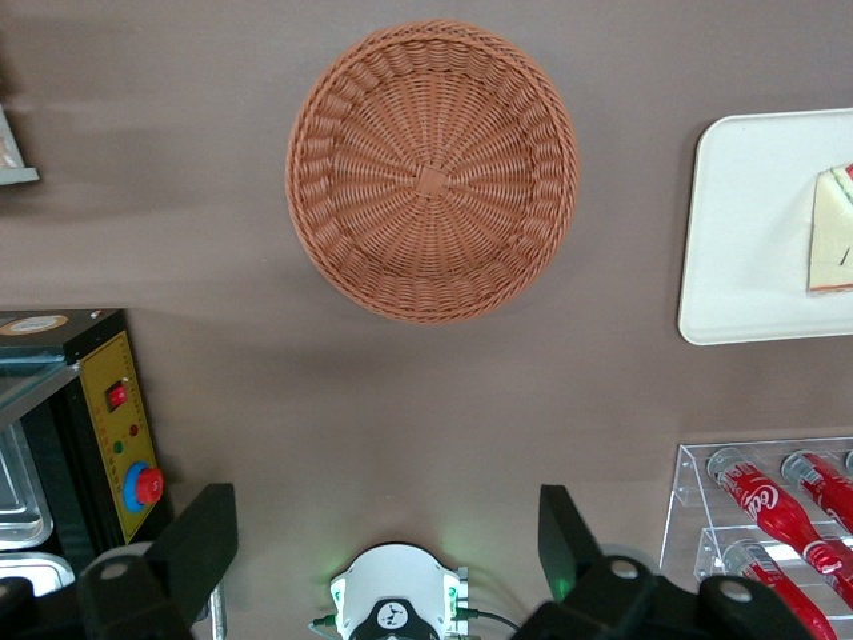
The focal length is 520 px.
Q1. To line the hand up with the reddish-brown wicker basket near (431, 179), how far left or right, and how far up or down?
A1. right: 1.6 centimeters, up: 14.3 centimeters

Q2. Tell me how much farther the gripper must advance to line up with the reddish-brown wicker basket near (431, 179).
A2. about 42.1 centimeters

